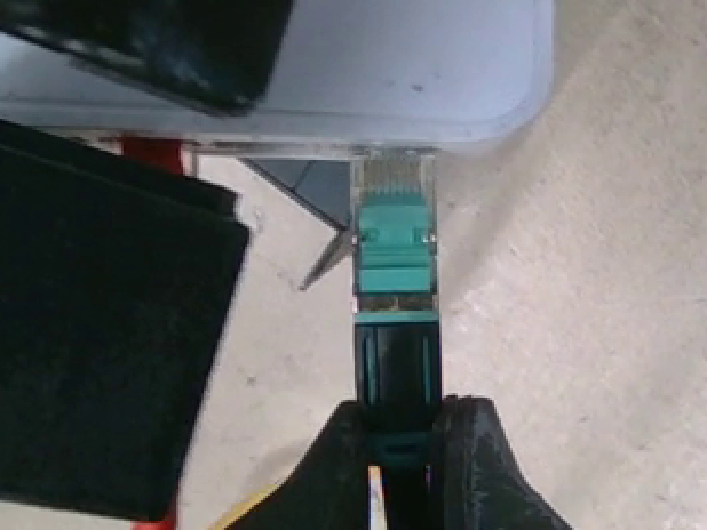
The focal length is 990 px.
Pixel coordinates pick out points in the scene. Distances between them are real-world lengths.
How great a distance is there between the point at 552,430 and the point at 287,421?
0.080m

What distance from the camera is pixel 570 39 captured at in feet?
0.824

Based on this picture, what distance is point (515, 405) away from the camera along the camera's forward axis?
28.0cm

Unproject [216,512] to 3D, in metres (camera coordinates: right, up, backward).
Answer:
(-0.042, -0.078, -0.318)

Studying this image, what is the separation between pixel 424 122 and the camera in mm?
126

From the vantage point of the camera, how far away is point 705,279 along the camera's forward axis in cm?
25.5

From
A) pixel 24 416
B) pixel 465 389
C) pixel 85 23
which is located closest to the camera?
pixel 85 23

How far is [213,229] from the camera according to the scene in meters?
0.070

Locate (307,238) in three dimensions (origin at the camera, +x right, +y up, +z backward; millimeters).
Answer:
(-12, 8, -286)

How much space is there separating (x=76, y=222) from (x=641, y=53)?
0.687ft

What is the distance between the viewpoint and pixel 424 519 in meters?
0.124

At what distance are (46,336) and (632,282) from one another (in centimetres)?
21.8

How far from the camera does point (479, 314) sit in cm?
27.6

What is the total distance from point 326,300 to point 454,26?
17.0 centimetres

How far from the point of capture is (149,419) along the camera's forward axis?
0.068 metres

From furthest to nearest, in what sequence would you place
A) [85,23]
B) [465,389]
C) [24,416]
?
[465,389]
[24,416]
[85,23]

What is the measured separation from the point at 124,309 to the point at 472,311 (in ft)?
0.707

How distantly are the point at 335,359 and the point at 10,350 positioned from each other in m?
0.230

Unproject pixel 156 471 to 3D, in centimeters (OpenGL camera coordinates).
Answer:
(-1.3, -1.4, -6.9)

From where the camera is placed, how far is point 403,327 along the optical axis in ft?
0.435

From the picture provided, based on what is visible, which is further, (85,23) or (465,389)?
(465,389)

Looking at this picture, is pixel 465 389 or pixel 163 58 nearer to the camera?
pixel 163 58
